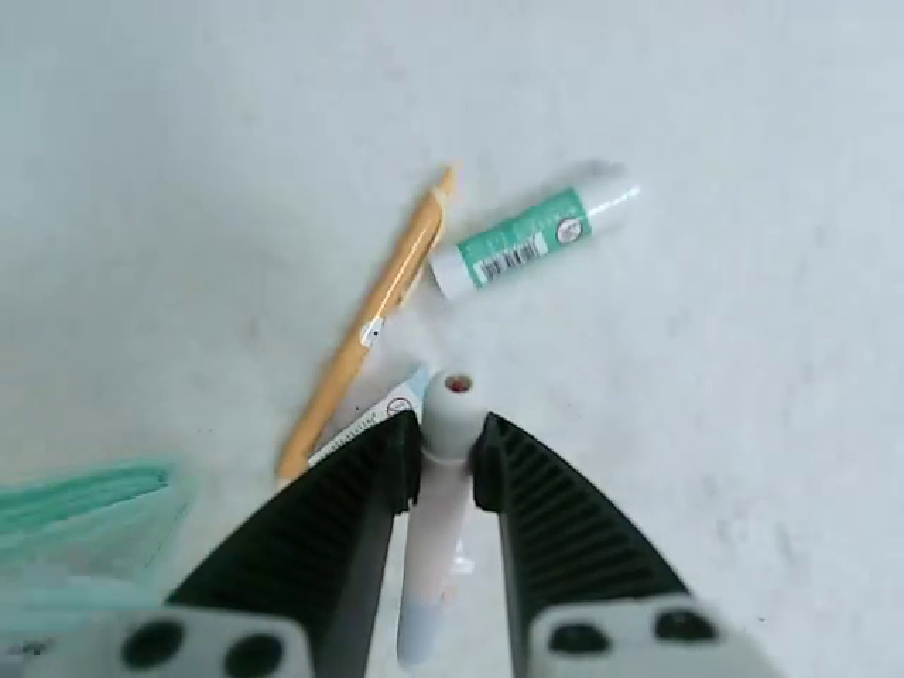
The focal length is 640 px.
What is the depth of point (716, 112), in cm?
26.1
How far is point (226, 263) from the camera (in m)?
0.277
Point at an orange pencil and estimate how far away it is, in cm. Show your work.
Location: (418, 239)
Endpoints: (284, 477), (454, 175)
Span in pixels = √((454 − 284)² + (477 − 175)²) = 347 px
Real span ≈ 14.5 cm
Distance = focal length × real span / span in pixels = 640 × 14.5 / 347 = 26.7 cm
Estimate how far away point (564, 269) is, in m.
0.268
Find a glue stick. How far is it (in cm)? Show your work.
Location: (591, 205)
Endpoints: (438, 284), (632, 182)
Span in pixels = √((632 − 438)² + (284 − 182)²) = 219 px
Real span ≈ 8.9 cm
Distance = focal length × real span / span in pixels = 640 × 8.9 / 219 = 26.0 cm
